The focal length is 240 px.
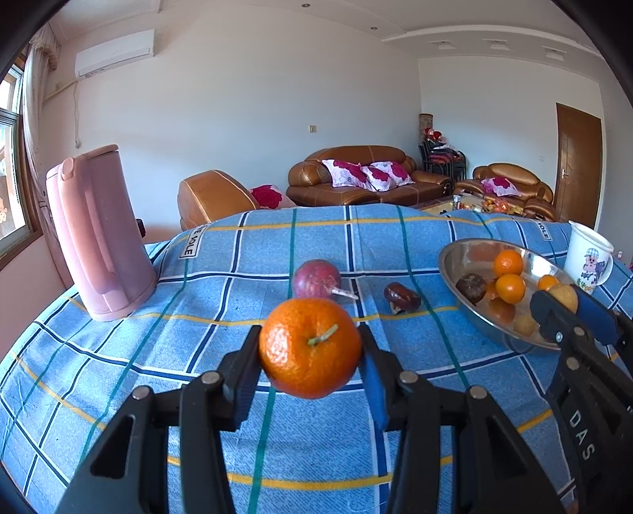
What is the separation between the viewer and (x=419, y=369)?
0.17 metres

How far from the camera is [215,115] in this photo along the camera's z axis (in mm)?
1881

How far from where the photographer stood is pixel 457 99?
278.7cm

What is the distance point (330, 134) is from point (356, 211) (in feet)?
9.31

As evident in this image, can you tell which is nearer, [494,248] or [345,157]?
[494,248]

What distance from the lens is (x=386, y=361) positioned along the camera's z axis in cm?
8.7

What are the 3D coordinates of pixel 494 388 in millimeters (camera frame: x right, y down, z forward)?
(153, 98, 138)

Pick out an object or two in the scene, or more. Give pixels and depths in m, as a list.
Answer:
- pale stalk (342, 292): 0.240 m
- dark brown wrinkled date-like fruit (402, 297): 0.225 m
- green stem (326, 334): 0.090 m
- blue checked tablecloth (197, 355): 0.204 m

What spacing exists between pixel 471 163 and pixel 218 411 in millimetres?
4504

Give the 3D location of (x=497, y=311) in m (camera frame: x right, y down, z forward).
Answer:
(0.217, 0.048, 0.215)

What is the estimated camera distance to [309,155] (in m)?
2.63

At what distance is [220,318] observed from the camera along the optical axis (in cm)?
25.7

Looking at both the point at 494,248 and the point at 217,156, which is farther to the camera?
the point at 217,156

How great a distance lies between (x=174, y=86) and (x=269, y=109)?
105.5cm

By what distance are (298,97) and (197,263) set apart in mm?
2763

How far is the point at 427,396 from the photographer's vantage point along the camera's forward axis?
0.06m

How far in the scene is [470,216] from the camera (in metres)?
0.33
